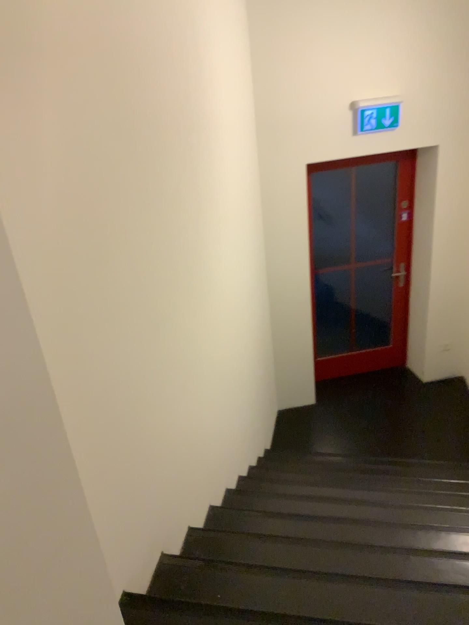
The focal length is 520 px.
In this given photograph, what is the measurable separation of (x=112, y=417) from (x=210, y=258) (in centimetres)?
117

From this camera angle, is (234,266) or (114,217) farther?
(234,266)

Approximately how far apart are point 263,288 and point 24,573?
3.32 metres

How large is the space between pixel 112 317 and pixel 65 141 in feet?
1.57

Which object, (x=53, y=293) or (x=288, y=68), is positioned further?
(x=288, y=68)

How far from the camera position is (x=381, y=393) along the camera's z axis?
4.71 metres

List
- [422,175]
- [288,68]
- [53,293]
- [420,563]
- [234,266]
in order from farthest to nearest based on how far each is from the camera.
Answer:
[422,175]
[288,68]
[234,266]
[420,563]
[53,293]

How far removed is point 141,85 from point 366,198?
313 cm

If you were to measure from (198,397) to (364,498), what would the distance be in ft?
3.44

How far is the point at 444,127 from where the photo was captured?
12.6ft

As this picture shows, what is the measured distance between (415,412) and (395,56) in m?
2.77

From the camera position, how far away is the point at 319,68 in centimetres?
354

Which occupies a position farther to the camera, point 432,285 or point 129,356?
point 432,285

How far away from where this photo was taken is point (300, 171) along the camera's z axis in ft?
12.4

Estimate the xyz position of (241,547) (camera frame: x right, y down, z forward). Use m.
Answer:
(0.03, 0.88, 1.90)

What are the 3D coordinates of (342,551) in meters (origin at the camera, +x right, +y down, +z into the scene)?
(0.38, 0.87, 1.85)

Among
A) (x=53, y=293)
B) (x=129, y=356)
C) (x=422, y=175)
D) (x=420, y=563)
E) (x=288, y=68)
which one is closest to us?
(x=53, y=293)

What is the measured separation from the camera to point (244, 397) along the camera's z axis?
3.23m

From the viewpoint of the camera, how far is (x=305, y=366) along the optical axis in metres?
4.51

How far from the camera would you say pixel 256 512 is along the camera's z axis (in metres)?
2.32

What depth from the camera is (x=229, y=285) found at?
288 centimetres

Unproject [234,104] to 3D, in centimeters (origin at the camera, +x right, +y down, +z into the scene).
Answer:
(1, -121, 313)

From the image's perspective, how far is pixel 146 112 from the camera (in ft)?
5.53
